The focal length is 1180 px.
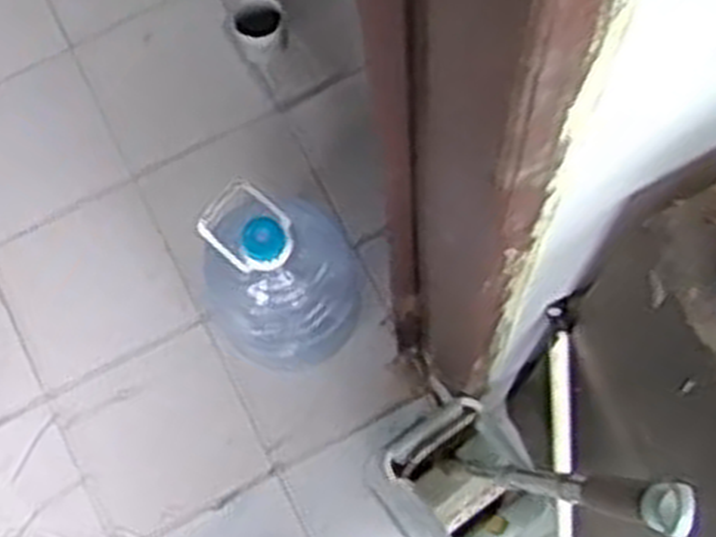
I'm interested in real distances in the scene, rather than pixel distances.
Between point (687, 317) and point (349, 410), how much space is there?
3.595 ft

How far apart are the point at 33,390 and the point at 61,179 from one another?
1.297ft

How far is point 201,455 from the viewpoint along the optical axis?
6.816ft

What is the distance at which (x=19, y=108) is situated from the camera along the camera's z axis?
7.348 feet

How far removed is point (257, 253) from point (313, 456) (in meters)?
0.498

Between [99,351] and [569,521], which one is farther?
[99,351]

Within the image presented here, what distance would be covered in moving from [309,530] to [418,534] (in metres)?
0.235

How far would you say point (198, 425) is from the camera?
6.829ft

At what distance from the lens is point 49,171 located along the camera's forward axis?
2216 millimetres

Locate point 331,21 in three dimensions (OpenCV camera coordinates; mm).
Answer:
(-49, -455, 2170)

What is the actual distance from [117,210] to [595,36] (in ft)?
5.582

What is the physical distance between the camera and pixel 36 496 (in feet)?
6.752

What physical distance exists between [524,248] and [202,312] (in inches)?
48.04

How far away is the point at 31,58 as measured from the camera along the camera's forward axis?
2.252m

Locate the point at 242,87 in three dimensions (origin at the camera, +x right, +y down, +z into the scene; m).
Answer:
(-0.213, -0.335, 2.194)

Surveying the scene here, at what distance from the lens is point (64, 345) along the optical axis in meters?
2.123

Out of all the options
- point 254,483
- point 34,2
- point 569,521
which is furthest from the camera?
point 34,2

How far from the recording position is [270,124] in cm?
217.2

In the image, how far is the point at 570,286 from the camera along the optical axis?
128.3 cm

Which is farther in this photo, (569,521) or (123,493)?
(123,493)

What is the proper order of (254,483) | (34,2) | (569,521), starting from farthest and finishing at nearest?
(34,2), (254,483), (569,521)

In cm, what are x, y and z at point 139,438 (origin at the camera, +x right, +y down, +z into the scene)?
(-38.1, 29.7, 209.3)
